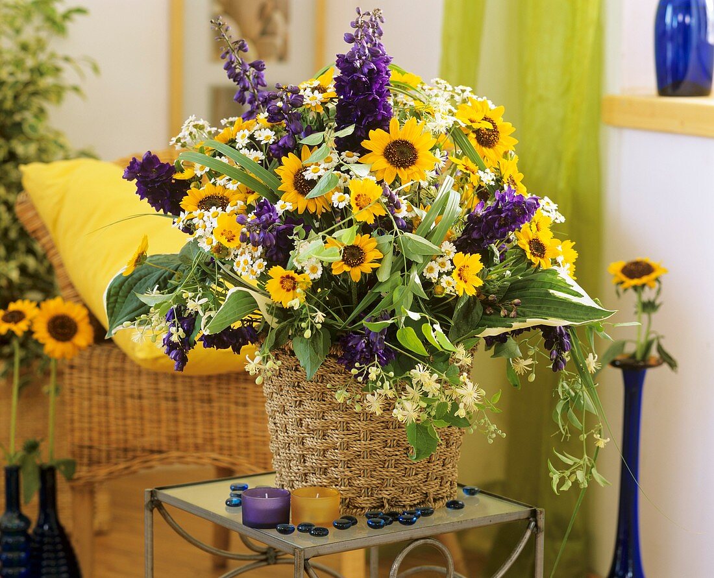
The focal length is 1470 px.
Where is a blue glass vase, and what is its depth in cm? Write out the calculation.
Pixel: (629, 471)
Opposite edges: (625, 577), (633, 361)
Apparent size = sqrt((633 - 625)^2 + (577 - 361)^2) = 216 px
Real size: about 35.3 cm
Depth = focal length * real size / apparent size = 1470 * 35.3 / 216 = 240.2 cm
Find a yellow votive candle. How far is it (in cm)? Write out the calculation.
Pixel: (315, 505)
Opposite edges: (291, 505), (339, 506)
Apparent size = sqrt((339 - 291)^2 + (506 - 505)^2) = 48 px
Real size: about 5.6 cm
Depth = focal length * real size / apparent size = 1470 * 5.6 / 48 = 171.5 cm
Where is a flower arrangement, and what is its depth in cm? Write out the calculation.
Pixel: (363, 244)
Opposite edges: (134, 159), (602, 334)
Apparent size = sqrt((602 - 134)^2 + (334 - 159)^2) = 500 px
Real size: about 56.9 cm
Depth = focal length * real size / apparent size = 1470 * 56.9 / 500 = 167.3 cm
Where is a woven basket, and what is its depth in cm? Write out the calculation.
Pixel: (350, 444)
Opposite edges: (263, 392), (449, 499)
Apparent size = sqrt((449 - 263)^2 + (499 - 392)^2) = 215 px
Real size: about 25.3 cm
Depth = focal length * real size / apparent size = 1470 * 25.3 / 215 = 173.0 cm
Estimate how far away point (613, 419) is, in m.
2.668
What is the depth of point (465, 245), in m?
1.680
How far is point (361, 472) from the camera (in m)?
1.732
